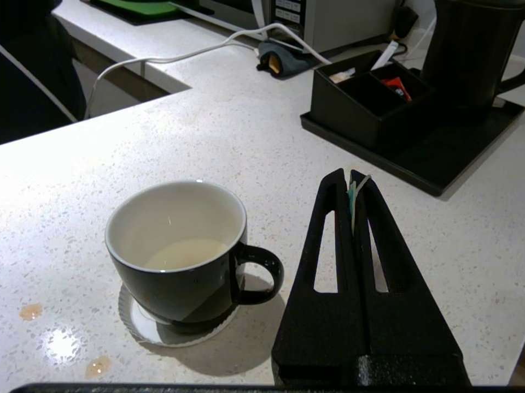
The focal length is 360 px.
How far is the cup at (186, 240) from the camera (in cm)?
26.8
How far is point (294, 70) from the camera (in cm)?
67.5
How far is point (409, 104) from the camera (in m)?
0.487
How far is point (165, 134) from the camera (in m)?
0.488
